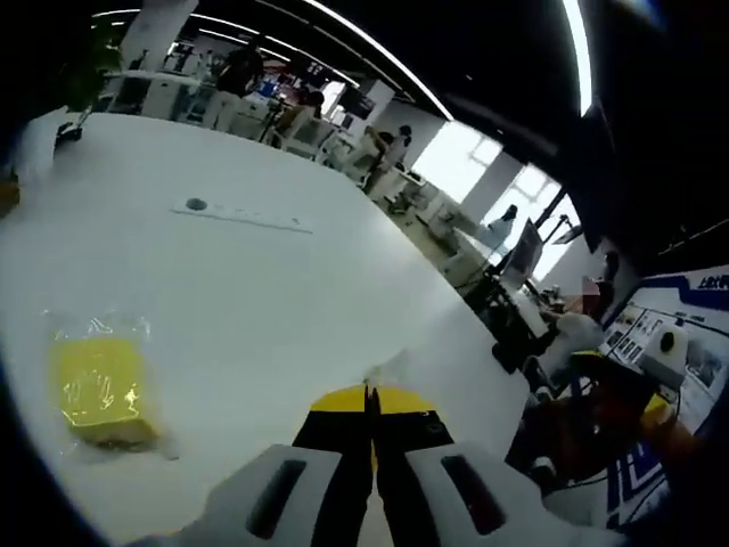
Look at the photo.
range to the spot at (248, 145): 0.72m
closer one (the spot at (448, 129), the spot at (457, 336)): the spot at (457, 336)
the spot at (546, 182) depth estimate: 3.61m
the spot at (458, 226) ↔ the spot at (248, 145) distance: 4.59m
the spot at (235, 106) vs the spot at (431, 91) nearer: the spot at (235, 106)
